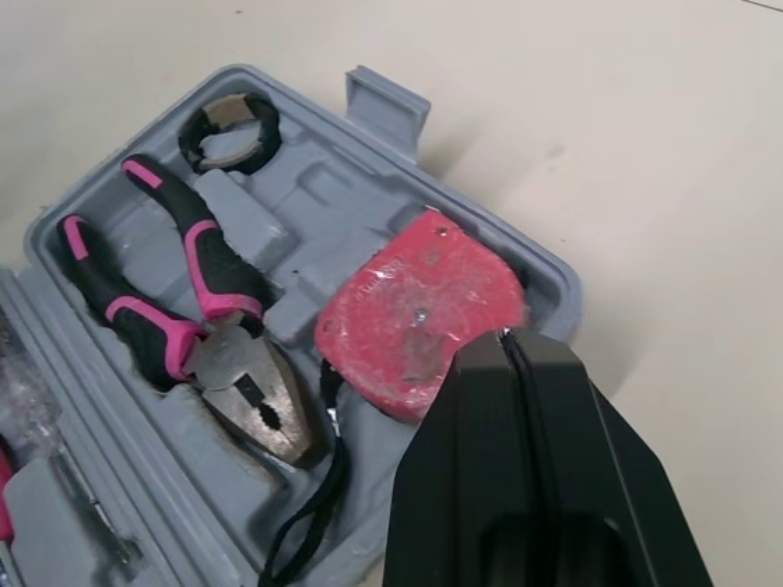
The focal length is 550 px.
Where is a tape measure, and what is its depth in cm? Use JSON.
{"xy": [413, 324], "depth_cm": 15.8}
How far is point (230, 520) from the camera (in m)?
0.15
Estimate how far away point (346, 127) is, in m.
0.21
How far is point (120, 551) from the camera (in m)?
0.16
